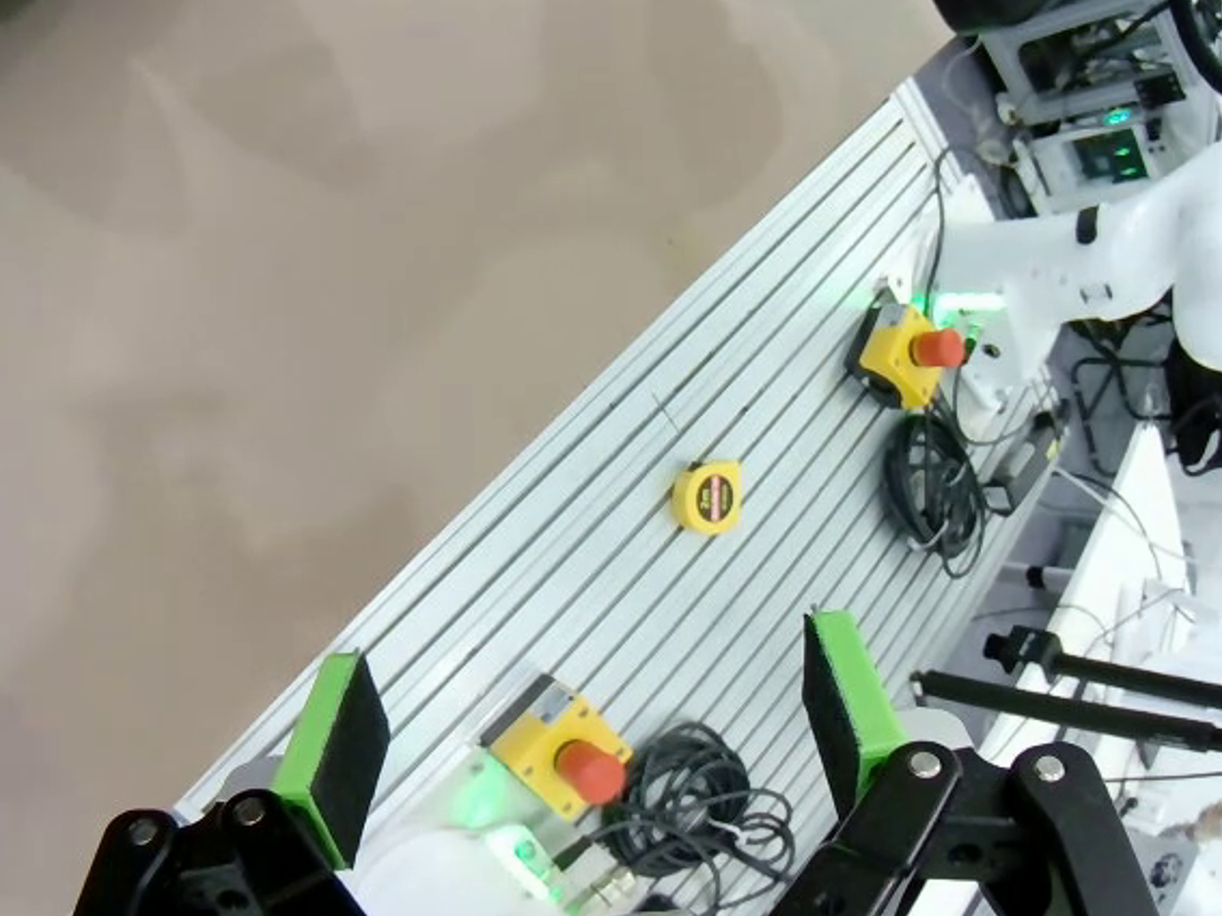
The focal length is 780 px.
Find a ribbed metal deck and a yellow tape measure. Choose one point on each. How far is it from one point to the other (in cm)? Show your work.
Ribbed metal deck: at (751, 462), depth ~ 68.6 cm
Yellow tape measure: at (705, 498), depth ~ 62.8 cm
Offset across the image ~ 5.7 cm
Depth offset = 68.6 - 62.8 = 5.8 cm
Distance = sqrt(offset across the image**2 + depth offset**2) = sqrt(5.7**2 + 5.8**2) = 8.1 cm
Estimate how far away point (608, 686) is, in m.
0.618
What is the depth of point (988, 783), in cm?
9.1
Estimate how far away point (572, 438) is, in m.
0.598
